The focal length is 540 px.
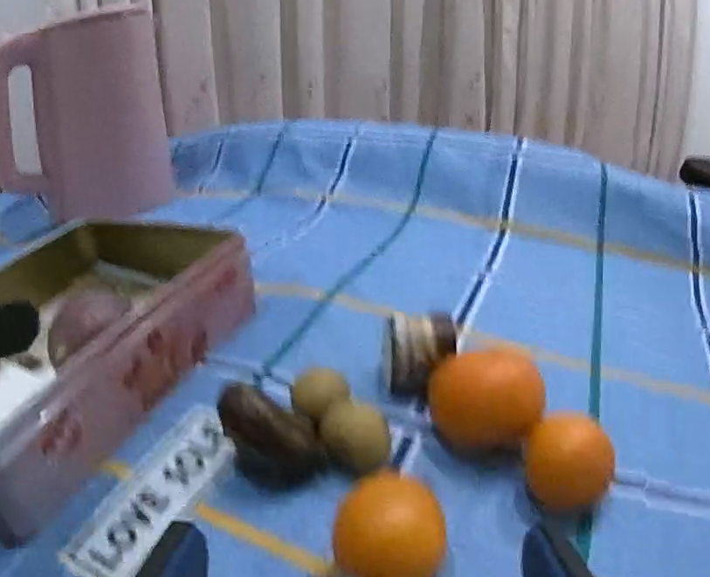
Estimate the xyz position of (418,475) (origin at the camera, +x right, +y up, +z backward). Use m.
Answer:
(0.024, -0.070, -0.193)

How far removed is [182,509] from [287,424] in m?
0.051

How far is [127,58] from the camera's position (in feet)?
1.451

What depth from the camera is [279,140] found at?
53.0cm

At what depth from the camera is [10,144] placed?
1.371ft

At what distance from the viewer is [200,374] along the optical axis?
0.256m

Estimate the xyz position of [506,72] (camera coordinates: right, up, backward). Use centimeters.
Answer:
(43.7, 65.9, -146.5)

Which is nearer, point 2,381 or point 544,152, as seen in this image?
point 2,381

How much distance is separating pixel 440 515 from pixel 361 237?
0.915ft

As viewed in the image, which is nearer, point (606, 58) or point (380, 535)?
point (380, 535)

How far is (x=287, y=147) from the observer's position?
52.1 cm

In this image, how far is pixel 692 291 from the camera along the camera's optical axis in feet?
1.090

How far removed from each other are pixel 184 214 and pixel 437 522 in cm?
40.4

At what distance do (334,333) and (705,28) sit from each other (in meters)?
2.634

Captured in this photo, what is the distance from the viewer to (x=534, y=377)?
0.645 feet

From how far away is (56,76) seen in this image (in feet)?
1.383

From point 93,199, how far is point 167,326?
0.310 meters

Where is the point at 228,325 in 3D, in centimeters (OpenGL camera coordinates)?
(-6.9, -1.9, -28.6)

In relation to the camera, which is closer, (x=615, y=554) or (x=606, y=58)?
(x=615, y=554)

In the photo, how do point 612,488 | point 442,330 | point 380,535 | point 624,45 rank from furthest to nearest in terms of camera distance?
point 624,45 → point 442,330 → point 612,488 → point 380,535

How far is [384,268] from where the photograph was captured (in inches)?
14.02

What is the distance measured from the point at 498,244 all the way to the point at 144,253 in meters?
0.252

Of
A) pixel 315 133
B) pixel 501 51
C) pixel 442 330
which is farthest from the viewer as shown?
pixel 501 51
